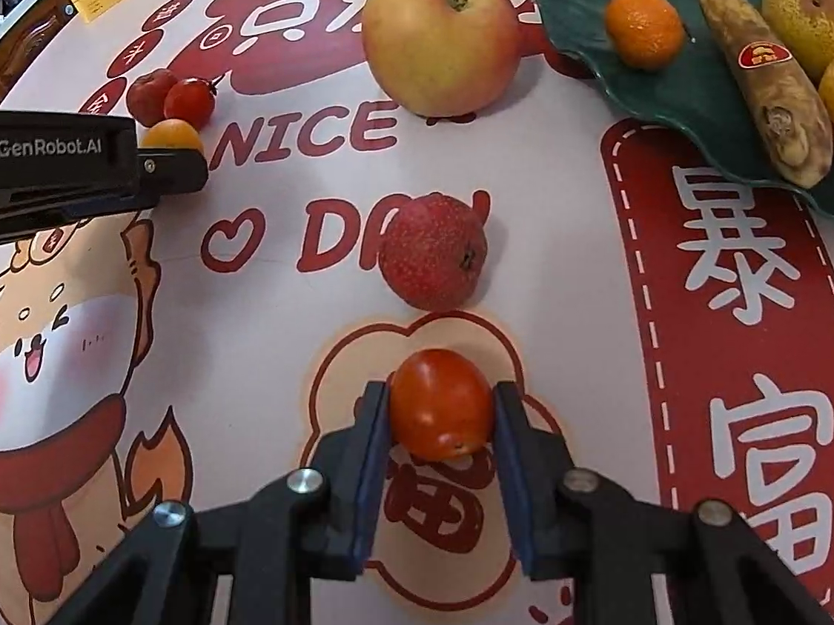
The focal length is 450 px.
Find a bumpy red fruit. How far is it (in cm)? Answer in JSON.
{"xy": [434, 251], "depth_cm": 12.4}
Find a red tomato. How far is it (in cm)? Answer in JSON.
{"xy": [439, 401], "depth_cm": 11.0}
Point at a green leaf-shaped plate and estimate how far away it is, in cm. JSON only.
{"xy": [674, 92], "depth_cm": 16.9}
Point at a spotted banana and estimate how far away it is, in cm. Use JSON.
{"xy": [765, 80], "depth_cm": 13.4}
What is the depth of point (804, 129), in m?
0.107
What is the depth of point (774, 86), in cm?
12.8
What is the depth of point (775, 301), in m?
0.131
